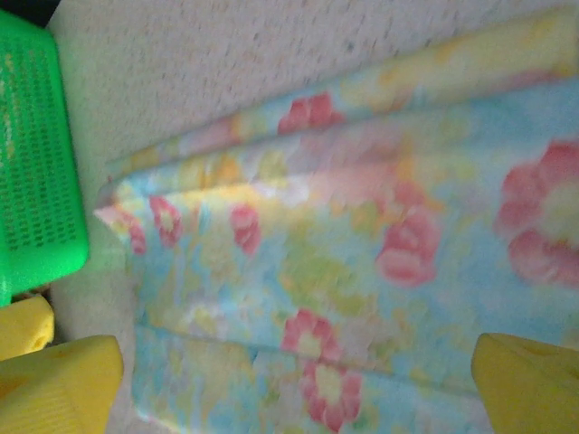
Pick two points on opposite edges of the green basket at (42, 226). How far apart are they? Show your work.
Actual size ≈ 30.4 cm
Edges: (44, 31), (44, 283)
Size in pixels = 283 - 31 = 252 px
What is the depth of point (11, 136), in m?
0.375
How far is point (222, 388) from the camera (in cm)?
26.3
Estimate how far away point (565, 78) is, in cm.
12.3
